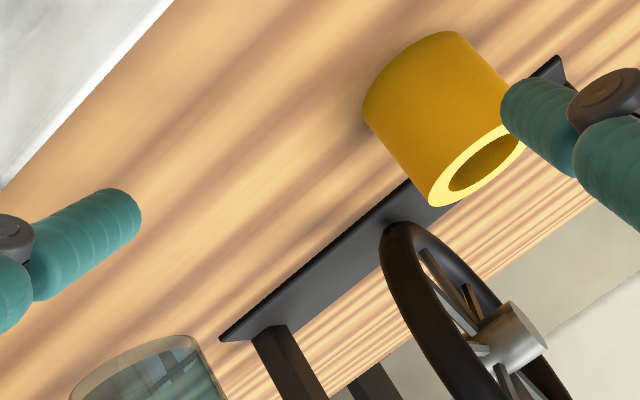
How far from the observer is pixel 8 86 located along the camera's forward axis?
132 mm

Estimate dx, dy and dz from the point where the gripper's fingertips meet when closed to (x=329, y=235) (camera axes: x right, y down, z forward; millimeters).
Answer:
(5, 2, 188)

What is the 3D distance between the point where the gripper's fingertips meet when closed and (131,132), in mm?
77

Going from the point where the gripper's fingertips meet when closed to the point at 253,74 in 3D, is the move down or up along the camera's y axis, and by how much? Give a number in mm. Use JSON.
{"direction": "up", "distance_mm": 62}

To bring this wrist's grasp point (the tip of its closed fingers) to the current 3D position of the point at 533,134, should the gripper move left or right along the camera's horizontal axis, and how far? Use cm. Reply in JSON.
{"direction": "right", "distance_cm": 4.5}

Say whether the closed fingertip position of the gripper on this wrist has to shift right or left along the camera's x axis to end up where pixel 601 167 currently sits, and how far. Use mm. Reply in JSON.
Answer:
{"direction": "right", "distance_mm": 45}

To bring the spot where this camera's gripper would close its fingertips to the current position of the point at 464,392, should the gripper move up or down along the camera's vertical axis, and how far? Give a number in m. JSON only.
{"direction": "down", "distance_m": 0.070}

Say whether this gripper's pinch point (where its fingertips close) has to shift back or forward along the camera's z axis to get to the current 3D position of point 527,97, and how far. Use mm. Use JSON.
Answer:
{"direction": "back", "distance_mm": 34}

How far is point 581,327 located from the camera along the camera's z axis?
2.71m

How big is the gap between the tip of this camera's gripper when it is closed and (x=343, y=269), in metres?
0.24

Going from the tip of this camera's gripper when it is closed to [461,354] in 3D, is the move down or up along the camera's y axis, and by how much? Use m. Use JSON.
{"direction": "down", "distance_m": 0.054}

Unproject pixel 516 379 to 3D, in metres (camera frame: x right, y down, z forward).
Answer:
(0.118, 0.108, 0.344)

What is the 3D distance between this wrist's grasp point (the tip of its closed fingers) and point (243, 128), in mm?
75

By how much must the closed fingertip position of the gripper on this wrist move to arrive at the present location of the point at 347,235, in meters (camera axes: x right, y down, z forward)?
(0.016, 0.003, 0.195)

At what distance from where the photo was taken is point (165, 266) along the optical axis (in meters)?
0.27

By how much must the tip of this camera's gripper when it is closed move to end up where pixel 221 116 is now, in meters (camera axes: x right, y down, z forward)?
(-0.036, -0.049, 0.037)

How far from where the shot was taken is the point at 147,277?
0.27 m

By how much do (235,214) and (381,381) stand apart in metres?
2.45

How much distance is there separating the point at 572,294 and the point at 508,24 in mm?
2726

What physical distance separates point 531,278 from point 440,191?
2.77m
